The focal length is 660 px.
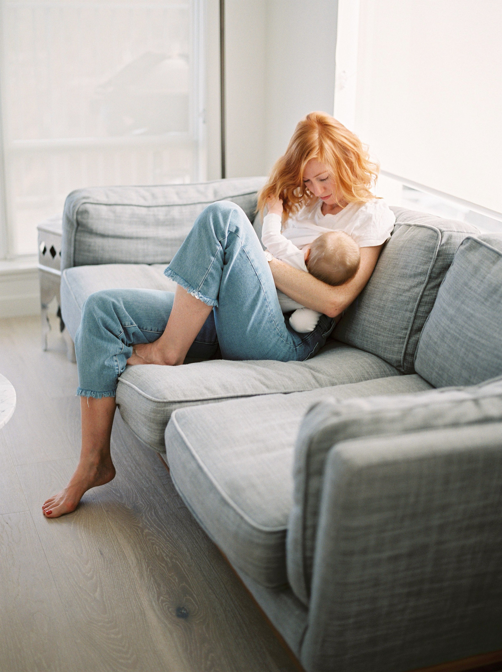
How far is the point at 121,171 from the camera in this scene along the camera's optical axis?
362 cm

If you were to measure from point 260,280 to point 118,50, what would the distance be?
7.40 feet

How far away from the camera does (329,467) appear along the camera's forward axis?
3.17 feet

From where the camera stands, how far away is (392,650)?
3.58ft

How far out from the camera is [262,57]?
11.7 feet

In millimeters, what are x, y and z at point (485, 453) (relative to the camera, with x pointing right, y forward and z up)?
(361, 1015, -182)

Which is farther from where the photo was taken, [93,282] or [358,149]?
[93,282]

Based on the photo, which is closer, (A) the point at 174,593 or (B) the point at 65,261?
(A) the point at 174,593

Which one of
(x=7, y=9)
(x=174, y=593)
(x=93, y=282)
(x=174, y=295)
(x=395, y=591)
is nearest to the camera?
(x=395, y=591)

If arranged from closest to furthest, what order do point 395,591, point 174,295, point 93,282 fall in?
point 395,591 < point 174,295 < point 93,282

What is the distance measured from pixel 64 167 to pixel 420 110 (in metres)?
1.96

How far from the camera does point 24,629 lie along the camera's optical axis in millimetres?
1404

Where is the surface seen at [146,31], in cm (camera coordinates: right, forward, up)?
(-55, 344, 159)

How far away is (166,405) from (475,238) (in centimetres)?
86

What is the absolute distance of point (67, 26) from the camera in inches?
130

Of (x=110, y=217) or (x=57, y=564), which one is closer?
(x=57, y=564)

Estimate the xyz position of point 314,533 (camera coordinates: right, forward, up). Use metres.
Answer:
(0.10, 1.03, -0.31)

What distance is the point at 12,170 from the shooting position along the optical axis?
3.46m

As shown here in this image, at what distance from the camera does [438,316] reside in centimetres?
166

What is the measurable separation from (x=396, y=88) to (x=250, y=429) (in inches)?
69.3

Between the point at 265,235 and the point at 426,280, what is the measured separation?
1.65 ft

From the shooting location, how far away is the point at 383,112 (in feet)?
8.89

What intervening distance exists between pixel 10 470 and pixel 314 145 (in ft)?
4.37
